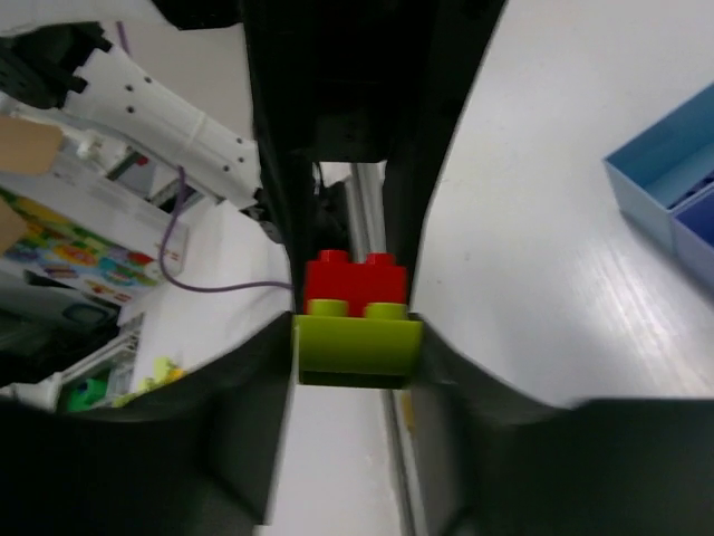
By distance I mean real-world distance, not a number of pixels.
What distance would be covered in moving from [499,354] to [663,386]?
128 mm

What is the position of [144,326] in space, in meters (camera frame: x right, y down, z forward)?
(-0.421, 0.117, 0.824)

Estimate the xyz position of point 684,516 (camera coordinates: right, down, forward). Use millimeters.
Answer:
(21, 17, 29)

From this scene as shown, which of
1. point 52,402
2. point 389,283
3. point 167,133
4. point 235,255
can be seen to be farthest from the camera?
point 52,402

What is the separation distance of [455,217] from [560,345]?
19.2 centimetres

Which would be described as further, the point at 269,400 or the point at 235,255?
the point at 235,255

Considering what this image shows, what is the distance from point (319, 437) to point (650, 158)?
1.359 ft

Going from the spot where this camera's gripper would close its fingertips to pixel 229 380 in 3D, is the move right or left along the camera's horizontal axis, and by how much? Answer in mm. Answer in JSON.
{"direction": "left", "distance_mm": 21}

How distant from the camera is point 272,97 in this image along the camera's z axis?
13.8 centimetres

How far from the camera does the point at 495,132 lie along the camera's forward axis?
1.732 ft

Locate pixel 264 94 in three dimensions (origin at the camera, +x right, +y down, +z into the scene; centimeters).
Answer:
(-3.2, -5.4, 13.8)

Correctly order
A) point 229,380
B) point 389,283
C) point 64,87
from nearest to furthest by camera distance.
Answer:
1. point 229,380
2. point 389,283
3. point 64,87

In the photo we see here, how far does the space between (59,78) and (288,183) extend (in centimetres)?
33.8

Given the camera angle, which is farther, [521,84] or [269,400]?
[521,84]

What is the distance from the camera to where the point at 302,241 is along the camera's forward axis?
0.523ft

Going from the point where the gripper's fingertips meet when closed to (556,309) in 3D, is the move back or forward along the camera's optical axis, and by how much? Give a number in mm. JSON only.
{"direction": "forward", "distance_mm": 241}

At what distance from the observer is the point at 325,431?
0.47 m

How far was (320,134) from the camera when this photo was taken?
191mm

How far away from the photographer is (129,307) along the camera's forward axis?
88.6cm

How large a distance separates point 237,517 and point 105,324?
3141 millimetres

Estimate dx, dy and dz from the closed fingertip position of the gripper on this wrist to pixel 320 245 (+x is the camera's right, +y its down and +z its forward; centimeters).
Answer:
(-5.3, -4.4, 41.3)

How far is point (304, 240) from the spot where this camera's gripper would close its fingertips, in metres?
0.03

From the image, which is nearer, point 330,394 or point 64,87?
point 64,87

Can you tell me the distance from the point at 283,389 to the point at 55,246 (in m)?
0.79

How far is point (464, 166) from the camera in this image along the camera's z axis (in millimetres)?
532

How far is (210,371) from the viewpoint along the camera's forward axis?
9.2 cm

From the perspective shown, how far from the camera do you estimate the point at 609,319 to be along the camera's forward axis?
0.36m
